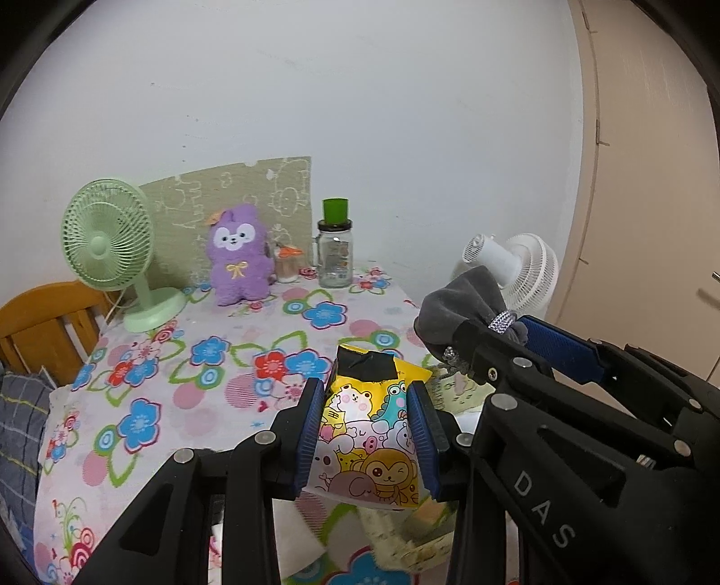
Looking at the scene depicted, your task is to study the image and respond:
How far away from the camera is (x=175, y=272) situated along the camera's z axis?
58.8 cm

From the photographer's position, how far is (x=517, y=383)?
0.070 meters

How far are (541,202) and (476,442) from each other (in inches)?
43.24

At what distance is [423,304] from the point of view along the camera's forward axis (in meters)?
0.142

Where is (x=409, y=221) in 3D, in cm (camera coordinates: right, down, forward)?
(12.8, -25.6, 73.0)

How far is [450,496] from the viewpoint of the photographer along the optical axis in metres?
0.061

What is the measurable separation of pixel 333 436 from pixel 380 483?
0.088 ft

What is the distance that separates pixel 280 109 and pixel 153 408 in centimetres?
63.5

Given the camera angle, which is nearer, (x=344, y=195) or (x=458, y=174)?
(x=344, y=195)

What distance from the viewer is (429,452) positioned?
0.075 m

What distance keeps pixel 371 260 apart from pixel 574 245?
2.945 ft

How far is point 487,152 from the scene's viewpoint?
676 mm

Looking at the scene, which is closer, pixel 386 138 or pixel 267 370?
pixel 267 370

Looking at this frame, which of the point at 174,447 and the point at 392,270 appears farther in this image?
the point at 392,270

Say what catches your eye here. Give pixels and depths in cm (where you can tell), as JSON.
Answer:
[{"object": "table", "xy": [189, 386], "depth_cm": 34.1}, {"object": "pouch", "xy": [463, 310], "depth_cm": 13.2}, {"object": "green desk fan", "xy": [112, 251]}, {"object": "purple plush toy", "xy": [238, 261], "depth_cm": 51.7}, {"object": "green-lidded jar", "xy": [335, 254], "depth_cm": 56.1}, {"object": "yellow cartoon-print packet", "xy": [371, 432], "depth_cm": 10.4}]

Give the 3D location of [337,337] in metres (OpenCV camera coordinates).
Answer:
(-0.041, 0.038, 0.454)

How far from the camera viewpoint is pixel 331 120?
1.739 ft

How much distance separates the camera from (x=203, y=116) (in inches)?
16.70
